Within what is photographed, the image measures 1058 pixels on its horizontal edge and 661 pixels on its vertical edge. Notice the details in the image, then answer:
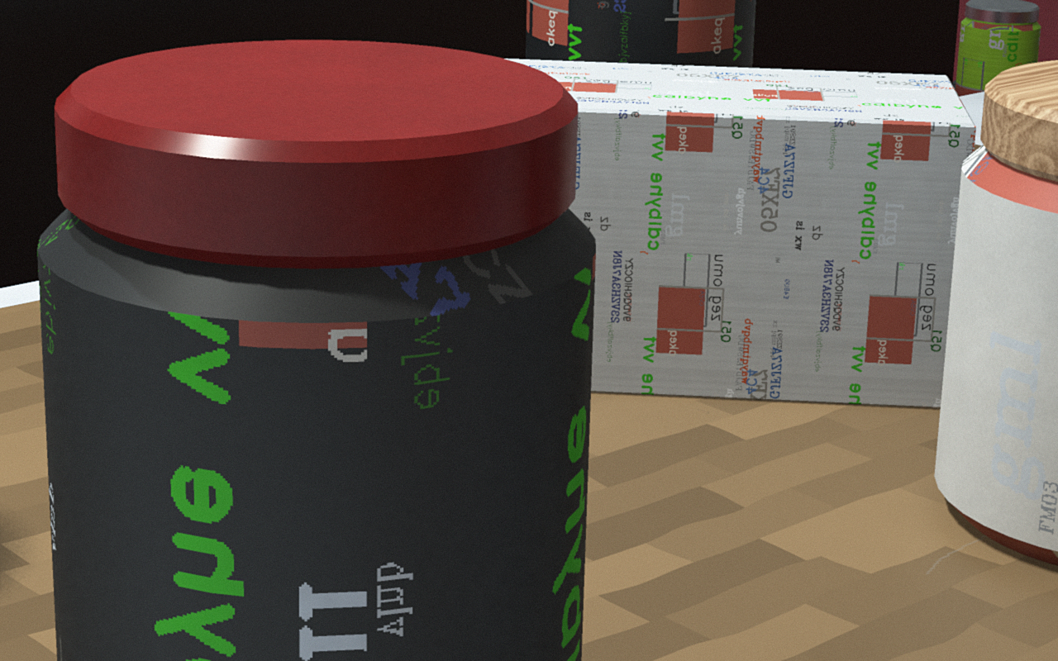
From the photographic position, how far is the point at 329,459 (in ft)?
0.827

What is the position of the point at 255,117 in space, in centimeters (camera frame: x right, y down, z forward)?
(-3.2, -2.5, 25.6)

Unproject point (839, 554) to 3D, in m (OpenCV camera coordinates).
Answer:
(0.069, 0.050, 0.481)

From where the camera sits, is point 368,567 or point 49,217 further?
point 49,217

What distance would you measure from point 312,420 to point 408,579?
24mm

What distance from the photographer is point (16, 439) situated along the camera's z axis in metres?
0.536

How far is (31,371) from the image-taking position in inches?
22.97

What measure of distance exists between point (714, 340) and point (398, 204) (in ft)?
1.080

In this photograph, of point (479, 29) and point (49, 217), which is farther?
point (479, 29)

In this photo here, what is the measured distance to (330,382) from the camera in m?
0.249

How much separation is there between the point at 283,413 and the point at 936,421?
1.118ft

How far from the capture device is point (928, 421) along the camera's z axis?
1.848 ft

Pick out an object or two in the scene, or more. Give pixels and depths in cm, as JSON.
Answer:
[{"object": "box", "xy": [769, 230], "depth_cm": 56.0}]

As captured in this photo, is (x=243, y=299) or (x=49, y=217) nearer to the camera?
(x=243, y=299)

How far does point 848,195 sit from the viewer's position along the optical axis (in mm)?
556

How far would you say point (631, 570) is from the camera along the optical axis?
47.0 centimetres

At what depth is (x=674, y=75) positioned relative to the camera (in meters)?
0.597

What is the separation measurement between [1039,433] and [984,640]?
0.167ft
